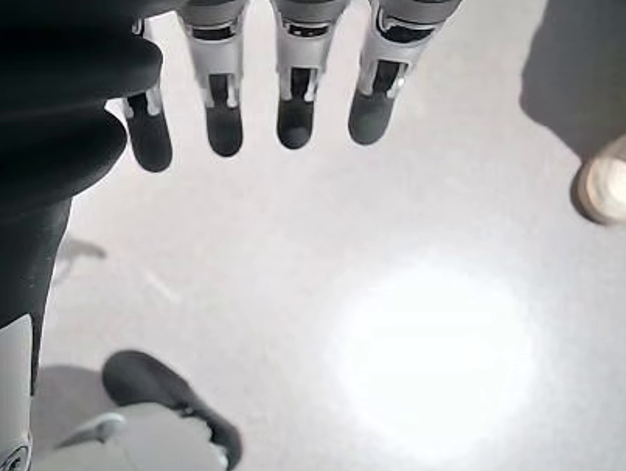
how about the spot at pixel <605, 39>, is it farther than 31 cm from the camera
(yes/no)
yes

distance the spot at pixel <188, 384> and the spot at pixel <463, 269>
37.7 cm

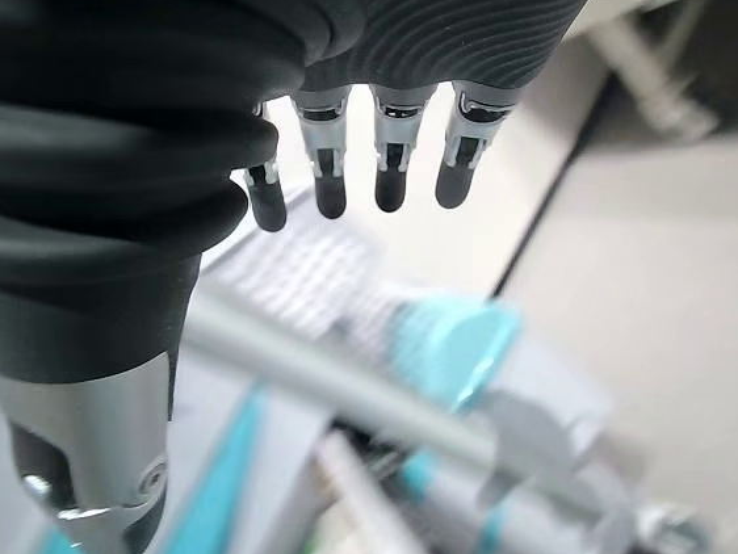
how about the spot at pixel <70, 512>, is it farther than 13 cm from the camera
(yes/no)
no

distance the spot at pixel <70, 512> and the spot at pixel <251, 516>
31.6 cm

